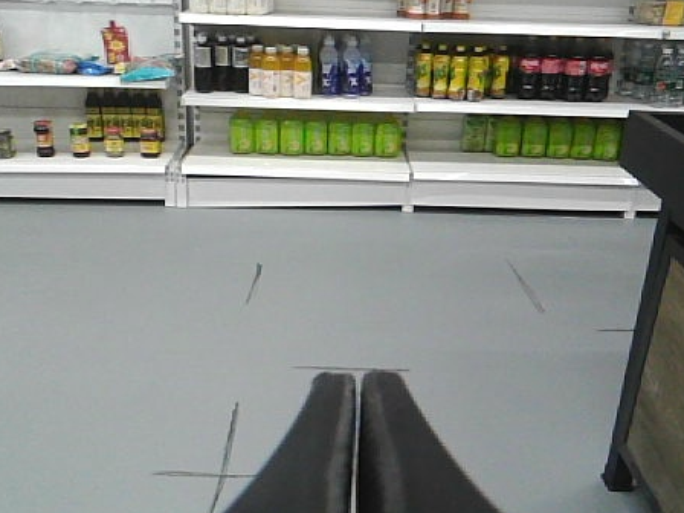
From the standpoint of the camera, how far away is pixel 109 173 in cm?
284.7

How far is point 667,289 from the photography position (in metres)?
1.334

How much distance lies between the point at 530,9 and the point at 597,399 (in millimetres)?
1735

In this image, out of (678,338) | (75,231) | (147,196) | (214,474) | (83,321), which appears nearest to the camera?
(678,338)

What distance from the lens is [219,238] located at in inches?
103.28

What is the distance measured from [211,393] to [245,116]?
4.617 ft

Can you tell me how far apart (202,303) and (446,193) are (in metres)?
1.343

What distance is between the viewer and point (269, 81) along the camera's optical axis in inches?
111.13

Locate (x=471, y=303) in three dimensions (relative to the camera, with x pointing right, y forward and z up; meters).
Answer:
(0.416, 2.436, -0.152)

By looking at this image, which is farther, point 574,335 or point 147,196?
point 147,196

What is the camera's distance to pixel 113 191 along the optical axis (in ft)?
9.466

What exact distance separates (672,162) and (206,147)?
2.282 metres

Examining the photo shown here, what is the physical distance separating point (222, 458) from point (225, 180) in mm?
1428

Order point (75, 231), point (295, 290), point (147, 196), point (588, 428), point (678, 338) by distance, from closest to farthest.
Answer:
point (678, 338), point (588, 428), point (295, 290), point (75, 231), point (147, 196)

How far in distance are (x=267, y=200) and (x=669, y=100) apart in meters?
1.638

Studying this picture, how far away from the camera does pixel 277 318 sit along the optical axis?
227.3cm

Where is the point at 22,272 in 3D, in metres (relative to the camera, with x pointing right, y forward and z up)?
(-0.973, 2.341, -0.049)

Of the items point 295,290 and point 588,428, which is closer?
point 588,428

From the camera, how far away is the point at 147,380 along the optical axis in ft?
5.954

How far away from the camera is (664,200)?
116.9cm

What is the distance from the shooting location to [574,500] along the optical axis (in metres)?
1.593

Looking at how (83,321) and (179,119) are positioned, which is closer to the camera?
(83,321)

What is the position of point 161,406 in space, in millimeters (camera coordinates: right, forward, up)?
(-434, 1840, -362)
